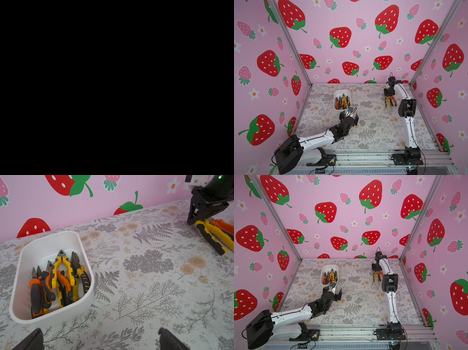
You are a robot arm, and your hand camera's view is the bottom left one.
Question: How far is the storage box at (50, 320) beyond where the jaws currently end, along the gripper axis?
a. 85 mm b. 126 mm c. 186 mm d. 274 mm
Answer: a

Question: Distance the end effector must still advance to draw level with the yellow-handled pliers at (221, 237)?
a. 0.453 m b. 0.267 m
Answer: b

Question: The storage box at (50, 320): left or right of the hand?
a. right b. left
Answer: b

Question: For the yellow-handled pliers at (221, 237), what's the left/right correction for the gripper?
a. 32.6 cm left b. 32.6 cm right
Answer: b

